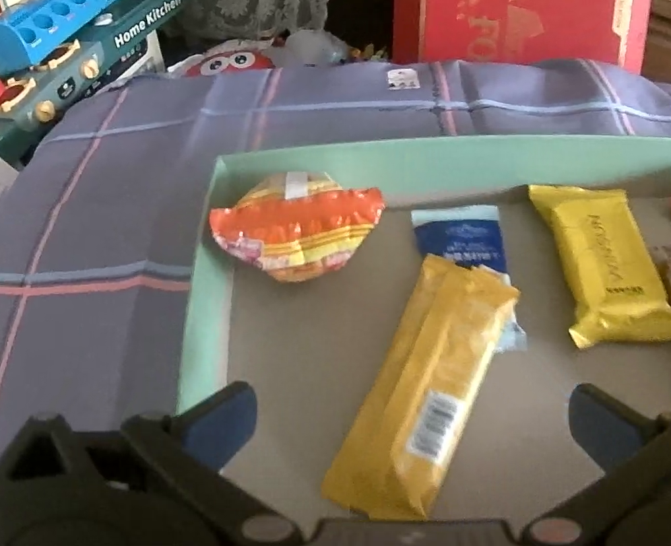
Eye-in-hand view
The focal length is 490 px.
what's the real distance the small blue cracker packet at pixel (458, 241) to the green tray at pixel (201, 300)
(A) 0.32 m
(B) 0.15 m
(B) 0.15 m

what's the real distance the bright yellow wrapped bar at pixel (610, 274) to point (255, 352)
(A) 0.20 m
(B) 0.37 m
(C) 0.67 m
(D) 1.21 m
(A) 0.20 m

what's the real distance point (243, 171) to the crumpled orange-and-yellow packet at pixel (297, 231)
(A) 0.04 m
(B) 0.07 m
(B) 0.07 m

